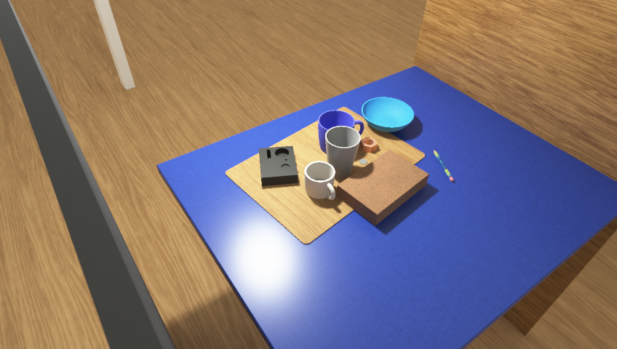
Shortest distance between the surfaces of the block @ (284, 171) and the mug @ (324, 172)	2.0 cm
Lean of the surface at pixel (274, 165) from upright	90°
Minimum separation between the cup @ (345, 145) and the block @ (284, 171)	7.6 cm
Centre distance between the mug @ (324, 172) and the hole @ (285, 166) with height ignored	9.4 cm
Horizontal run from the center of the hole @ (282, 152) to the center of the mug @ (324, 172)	13.6 cm
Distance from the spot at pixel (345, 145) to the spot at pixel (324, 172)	9.0 cm
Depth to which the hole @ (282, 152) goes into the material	1.6 cm
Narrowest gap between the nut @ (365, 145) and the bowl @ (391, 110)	3.6 cm
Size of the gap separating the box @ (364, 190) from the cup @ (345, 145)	2.3 cm
